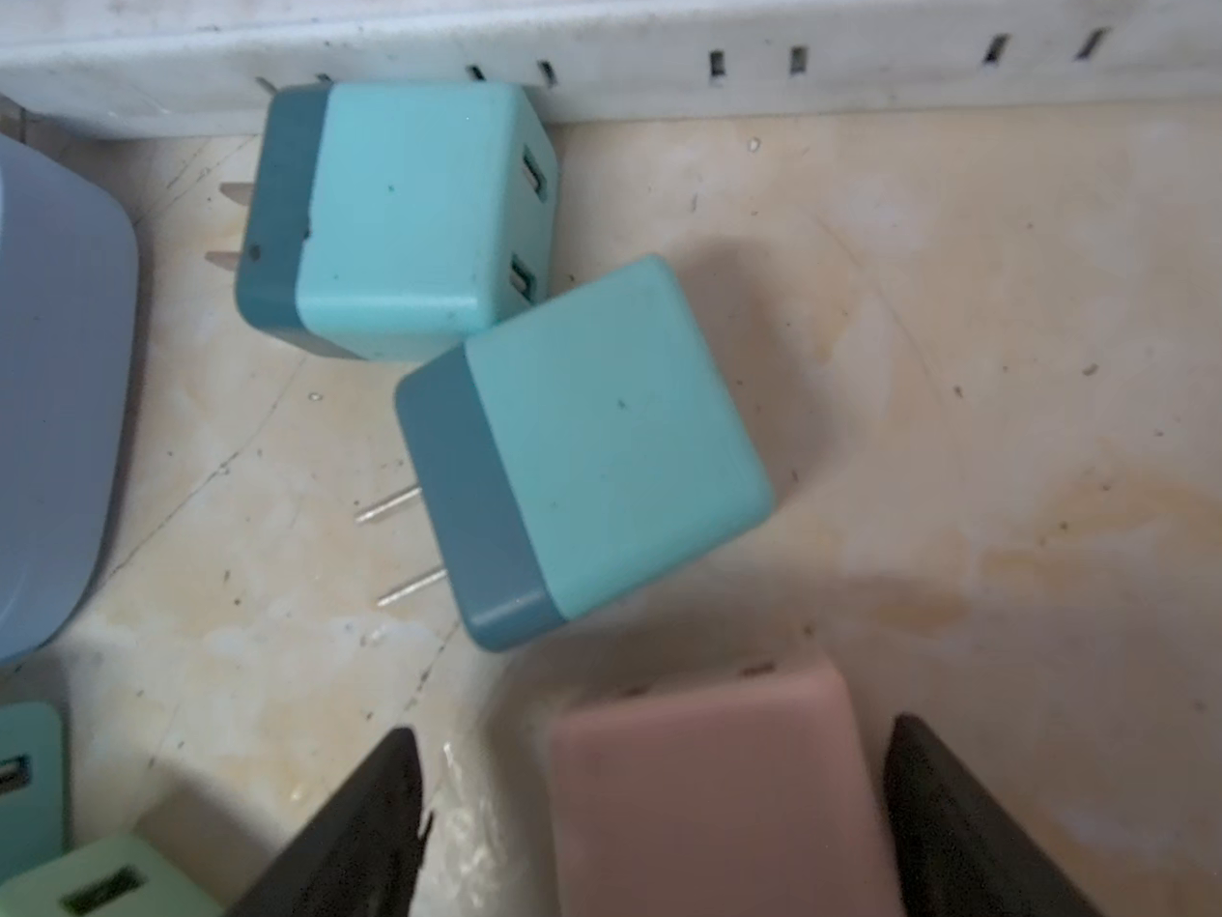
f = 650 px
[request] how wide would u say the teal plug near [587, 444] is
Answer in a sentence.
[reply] For the teal plug near [587, 444], the width is 44 millimetres.
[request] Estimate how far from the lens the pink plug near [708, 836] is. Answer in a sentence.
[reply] From the look of it, the pink plug near [708, 836] is 74 millimetres from the camera.
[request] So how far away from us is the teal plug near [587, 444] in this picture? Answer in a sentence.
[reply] The depth of the teal plug near [587, 444] is 88 millimetres.
